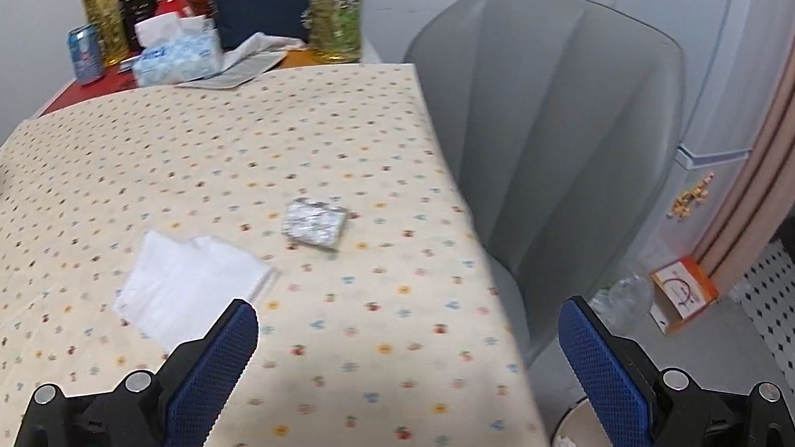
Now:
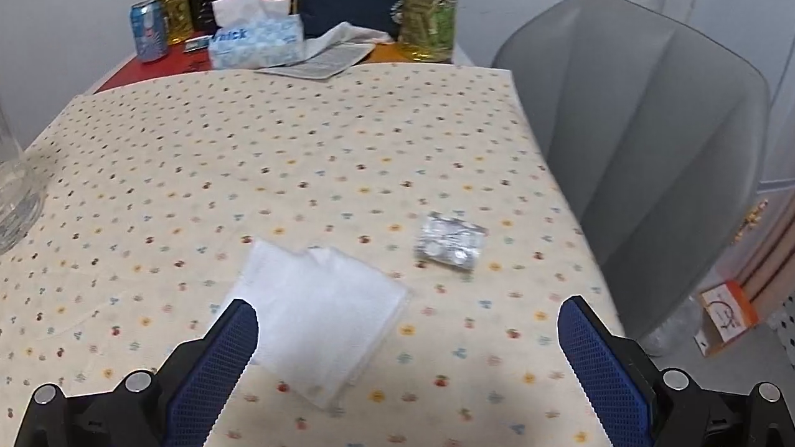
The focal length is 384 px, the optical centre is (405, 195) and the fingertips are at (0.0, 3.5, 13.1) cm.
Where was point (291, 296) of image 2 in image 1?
[173, 278]
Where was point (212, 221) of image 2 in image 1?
[124, 221]
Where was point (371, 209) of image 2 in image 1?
[255, 201]
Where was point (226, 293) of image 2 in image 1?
[126, 280]
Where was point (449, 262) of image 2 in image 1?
[312, 242]
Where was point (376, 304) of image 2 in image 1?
[241, 281]
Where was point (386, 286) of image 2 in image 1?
[252, 265]
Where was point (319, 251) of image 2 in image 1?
[201, 239]
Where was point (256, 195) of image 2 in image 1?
[161, 196]
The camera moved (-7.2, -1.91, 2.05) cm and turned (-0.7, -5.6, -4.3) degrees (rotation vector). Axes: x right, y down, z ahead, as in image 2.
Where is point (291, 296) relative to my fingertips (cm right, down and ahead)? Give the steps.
In image 1: (173, 278)
Lens distortion: too large to triangulate
Estimated depth ≈ 22.4 cm
Right of the camera ≈ -7.1 cm
Down from the camera ≈ 6.3 cm
Offset = (right, down, depth) - fingertips = (-7.1, 6.3, 22.4) - (0.0, 3.5, 13.1) = (-7.1, 2.8, 9.3) cm
Between the fingers? no
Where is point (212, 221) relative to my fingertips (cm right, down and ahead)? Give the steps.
In image 1: (124, 221)
Lens distortion: too large to triangulate
Estimated depth ≈ 28.3 cm
Right of the camera ≈ -15.6 cm
Down from the camera ≈ 2.2 cm
Offset = (right, down, depth) - fingertips = (-15.6, 2.2, 28.3) - (0.0, 3.5, 13.1) = (-15.6, -1.3, 15.2) cm
Between the fingers? no
